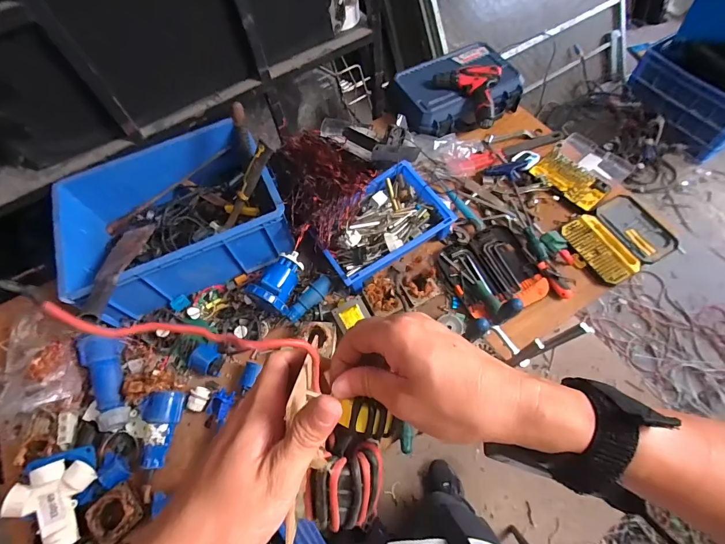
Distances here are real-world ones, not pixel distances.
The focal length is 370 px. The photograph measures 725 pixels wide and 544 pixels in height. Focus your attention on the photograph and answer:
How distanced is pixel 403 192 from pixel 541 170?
41.2 centimetres

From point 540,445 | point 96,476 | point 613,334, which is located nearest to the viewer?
point 540,445

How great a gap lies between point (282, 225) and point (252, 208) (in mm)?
110

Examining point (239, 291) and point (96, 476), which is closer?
point (96, 476)

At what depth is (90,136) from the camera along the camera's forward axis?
0.896m

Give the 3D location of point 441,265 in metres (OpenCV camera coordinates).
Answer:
(0.196, -0.015, 0.912)

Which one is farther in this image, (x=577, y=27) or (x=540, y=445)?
(x=577, y=27)

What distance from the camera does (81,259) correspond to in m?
0.824

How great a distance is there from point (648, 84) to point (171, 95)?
2422 mm

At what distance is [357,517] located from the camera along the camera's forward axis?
9.42 inches

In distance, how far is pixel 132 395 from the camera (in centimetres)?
73.1

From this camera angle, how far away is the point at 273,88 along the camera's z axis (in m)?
1.043

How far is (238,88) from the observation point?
3.260 ft

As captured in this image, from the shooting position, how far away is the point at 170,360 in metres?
0.821

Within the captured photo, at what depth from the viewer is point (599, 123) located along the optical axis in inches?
76.87

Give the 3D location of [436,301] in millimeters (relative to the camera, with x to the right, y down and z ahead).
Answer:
(179, 72, 885)

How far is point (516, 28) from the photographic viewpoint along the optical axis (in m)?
1.928

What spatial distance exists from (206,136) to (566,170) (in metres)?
0.983

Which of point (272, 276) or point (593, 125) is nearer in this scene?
point (272, 276)

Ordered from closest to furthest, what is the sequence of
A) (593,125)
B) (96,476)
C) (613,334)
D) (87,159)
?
(96,476), (87,159), (613,334), (593,125)

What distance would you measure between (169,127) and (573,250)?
108.8 centimetres

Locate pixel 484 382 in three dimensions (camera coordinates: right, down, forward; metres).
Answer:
(0.068, 0.061, 0.203)

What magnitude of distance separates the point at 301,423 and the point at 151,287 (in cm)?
75.0
